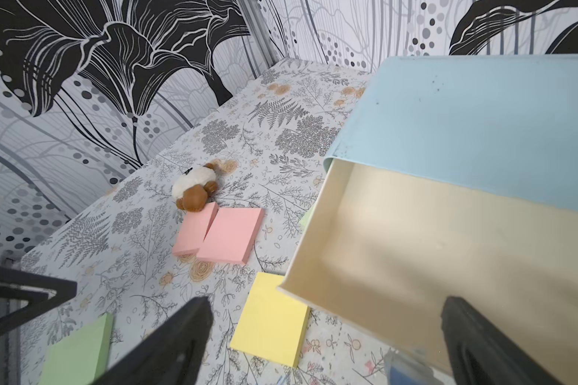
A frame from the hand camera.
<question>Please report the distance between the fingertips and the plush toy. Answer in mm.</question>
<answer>389</answer>
